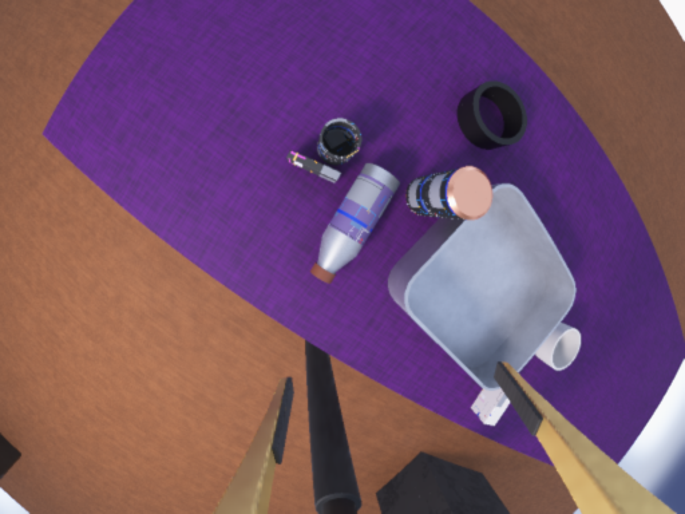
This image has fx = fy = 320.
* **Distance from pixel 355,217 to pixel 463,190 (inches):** 5.1 inches
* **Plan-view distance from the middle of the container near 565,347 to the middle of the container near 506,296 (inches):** 8.4 inches
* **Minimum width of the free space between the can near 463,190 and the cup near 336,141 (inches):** 3.3 inches
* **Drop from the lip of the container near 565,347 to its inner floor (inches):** 1.9 inches
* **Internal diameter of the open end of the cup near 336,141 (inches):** 1.6 inches
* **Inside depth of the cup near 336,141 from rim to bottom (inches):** 2.0 inches
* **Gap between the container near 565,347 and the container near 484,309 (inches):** 2.0 inches
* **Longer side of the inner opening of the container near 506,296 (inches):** 9.1 inches
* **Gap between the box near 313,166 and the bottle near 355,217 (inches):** 0.8 inches
